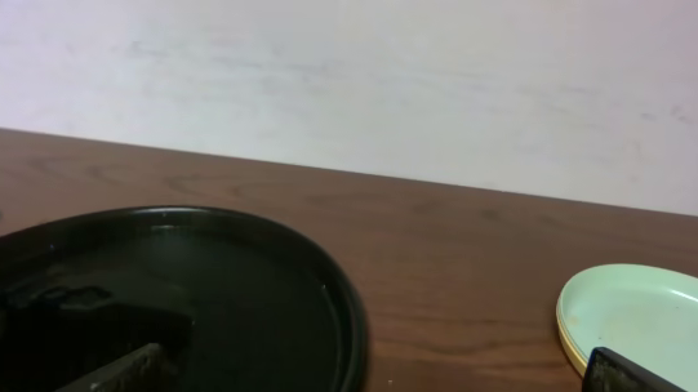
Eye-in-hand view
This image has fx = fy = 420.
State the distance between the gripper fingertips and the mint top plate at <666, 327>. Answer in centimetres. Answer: 37.6
